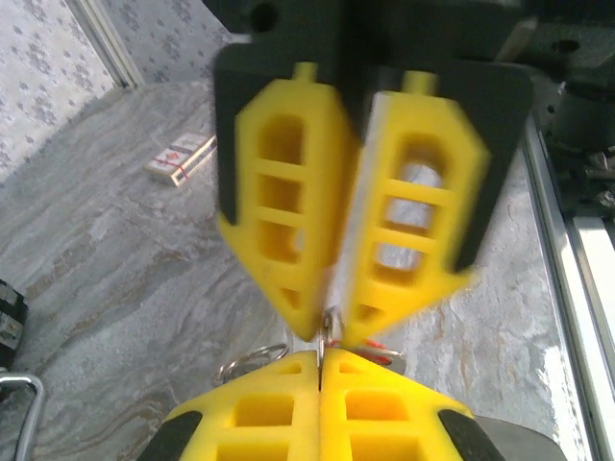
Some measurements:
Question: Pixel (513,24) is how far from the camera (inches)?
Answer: 2.4 inches

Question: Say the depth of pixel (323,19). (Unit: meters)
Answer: 0.069 meters

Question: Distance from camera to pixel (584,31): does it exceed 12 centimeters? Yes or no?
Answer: No

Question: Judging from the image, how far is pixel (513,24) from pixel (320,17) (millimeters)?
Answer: 33 millimeters

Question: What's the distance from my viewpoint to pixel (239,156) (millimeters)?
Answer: 81 millimeters

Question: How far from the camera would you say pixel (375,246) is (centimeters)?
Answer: 8.1 centimeters

